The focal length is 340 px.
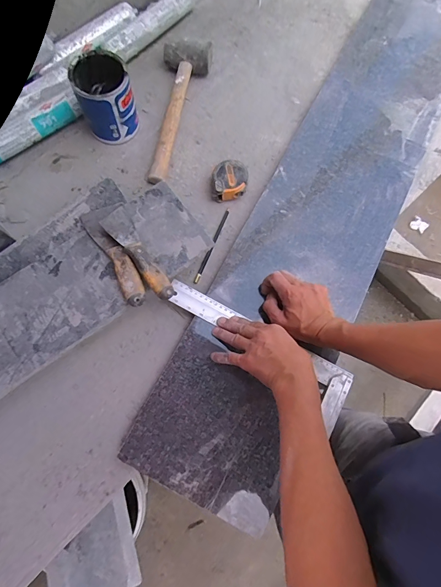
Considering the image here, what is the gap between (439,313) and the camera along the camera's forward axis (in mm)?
1309

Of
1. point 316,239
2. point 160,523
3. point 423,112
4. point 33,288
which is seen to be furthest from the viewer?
point 160,523

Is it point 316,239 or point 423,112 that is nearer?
point 316,239

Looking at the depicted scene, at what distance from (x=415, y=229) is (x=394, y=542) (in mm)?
1617

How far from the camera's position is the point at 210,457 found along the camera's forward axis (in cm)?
54.5

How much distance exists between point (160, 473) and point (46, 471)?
18.4 centimetres

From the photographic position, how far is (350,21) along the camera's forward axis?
837 mm

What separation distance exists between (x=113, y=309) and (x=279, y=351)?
26.5cm

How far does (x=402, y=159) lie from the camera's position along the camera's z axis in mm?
717

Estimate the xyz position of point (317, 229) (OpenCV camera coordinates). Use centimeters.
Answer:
(18.9, -12.5, 65.9)

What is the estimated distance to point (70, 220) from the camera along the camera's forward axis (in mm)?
580

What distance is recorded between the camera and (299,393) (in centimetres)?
41.7

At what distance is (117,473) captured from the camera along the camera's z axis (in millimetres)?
549

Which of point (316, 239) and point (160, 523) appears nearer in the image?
point (316, 239)

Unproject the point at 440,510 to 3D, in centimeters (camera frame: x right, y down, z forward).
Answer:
(15.4, 15.2, 23.8)

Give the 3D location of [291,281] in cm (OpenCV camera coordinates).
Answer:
(12.0, -2.1, 57.5)

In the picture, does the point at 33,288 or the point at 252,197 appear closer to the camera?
the point at 33,288

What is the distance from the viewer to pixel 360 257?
652 mm

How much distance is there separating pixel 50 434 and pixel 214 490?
28.1 centimetres

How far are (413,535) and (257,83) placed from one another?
0.833 metres

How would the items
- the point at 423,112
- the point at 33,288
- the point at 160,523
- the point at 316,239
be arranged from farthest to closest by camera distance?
the point at 160,523
the point at 423,112
the point at 316,239
the point at 33,288

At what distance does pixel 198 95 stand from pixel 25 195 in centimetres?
41.9

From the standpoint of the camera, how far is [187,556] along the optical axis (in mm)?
1213
